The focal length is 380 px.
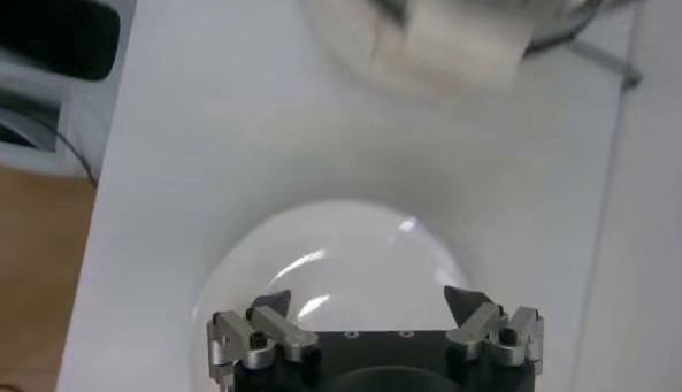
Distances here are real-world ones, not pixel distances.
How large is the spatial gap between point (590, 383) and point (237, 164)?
1.692ft

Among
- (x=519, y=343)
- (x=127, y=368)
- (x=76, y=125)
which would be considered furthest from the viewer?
(x=76, y=125)

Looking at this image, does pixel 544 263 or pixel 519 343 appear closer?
pixel 519 343

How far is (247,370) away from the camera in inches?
5.57

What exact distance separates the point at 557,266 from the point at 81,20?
40.77 inches

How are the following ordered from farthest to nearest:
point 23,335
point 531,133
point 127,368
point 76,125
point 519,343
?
point 23,335
point 76,125
point 531,133
point 127,368
point 519,343

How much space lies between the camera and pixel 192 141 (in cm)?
39.6

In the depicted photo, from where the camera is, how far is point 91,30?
0.852 metres

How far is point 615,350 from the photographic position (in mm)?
477

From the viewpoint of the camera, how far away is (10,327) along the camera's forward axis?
1029 millimetres

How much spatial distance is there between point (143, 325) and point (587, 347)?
530 mm

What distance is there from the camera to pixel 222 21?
15.91 inches

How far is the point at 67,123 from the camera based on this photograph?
84.1 cm

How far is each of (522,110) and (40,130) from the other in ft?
3.110

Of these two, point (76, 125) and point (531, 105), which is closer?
point (531, 105)

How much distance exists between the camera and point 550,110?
0.471 meters

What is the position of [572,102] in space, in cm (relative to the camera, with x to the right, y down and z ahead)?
(29.6, -11.9, 47.6)

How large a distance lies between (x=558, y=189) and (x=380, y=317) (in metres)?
0.279

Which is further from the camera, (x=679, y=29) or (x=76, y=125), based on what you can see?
(x=76, y=125)

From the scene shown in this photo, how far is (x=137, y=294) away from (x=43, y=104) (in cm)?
69.8

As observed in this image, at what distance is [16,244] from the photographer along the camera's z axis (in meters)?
1.036

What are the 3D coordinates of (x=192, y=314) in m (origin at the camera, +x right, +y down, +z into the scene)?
(-0.151, 0.121, 0.386)

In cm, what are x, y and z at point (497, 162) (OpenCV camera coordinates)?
(19.1, -4.0, 45.7)
